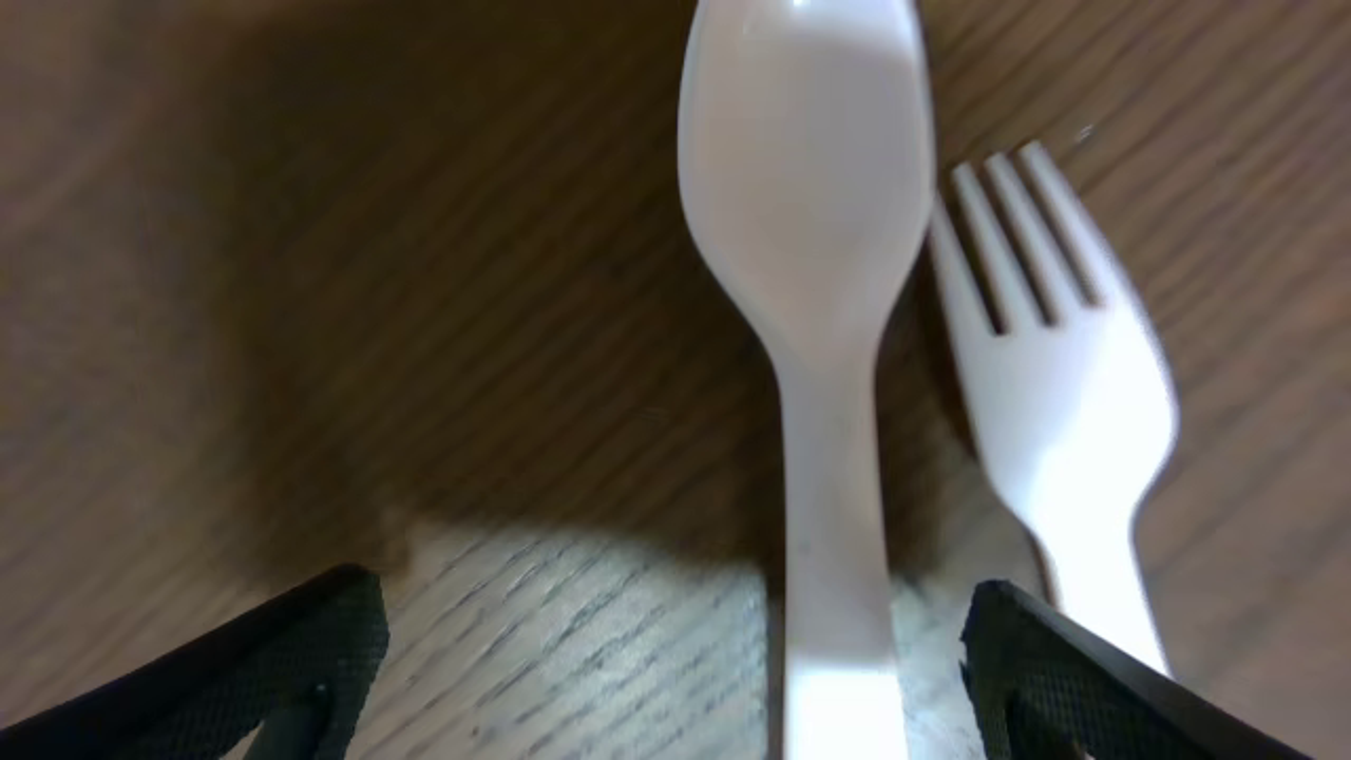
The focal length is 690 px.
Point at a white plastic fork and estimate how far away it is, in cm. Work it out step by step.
Position in the image: (1067, 387)
Edge pixels: (975, 440), (1171, 391)
Span in the image = √((1171 − 975)² + (440 − 391)²) = 202 px
Actual span ≈ 2.8 cm
Depth = focal length × actual span / span in the image = 690 × 2.8 / 202 = 9.6 cm
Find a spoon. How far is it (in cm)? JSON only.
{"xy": [805, 87], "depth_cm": 8.6}
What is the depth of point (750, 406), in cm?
9.9
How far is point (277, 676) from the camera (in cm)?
7.2
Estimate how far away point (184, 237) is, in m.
0.096
